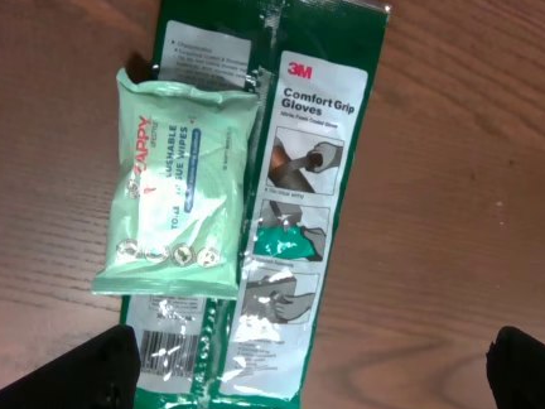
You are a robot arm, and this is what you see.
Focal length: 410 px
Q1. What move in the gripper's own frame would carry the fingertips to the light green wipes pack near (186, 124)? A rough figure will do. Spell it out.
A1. Left seven centimetres, up one centimetre and forward fifteen centimetres.

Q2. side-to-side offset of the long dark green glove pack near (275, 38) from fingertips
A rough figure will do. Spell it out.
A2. Left two centimetres.

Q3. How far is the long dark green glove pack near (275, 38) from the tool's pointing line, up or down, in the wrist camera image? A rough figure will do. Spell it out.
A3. Up five centimetres.

